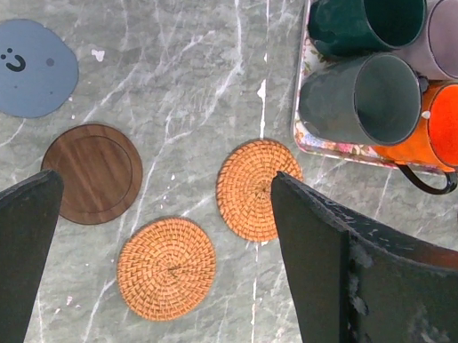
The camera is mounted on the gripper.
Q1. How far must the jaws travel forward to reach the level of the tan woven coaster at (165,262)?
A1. 55 mm

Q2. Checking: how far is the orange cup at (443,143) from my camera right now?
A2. 424 mm

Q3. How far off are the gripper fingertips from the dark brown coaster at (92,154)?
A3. 208 mm

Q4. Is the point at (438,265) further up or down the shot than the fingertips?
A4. down

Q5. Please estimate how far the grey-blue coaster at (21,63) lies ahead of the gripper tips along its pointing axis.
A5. 171 mm

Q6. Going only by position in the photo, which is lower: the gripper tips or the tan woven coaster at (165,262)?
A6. the tan woven coaster at (165,262)

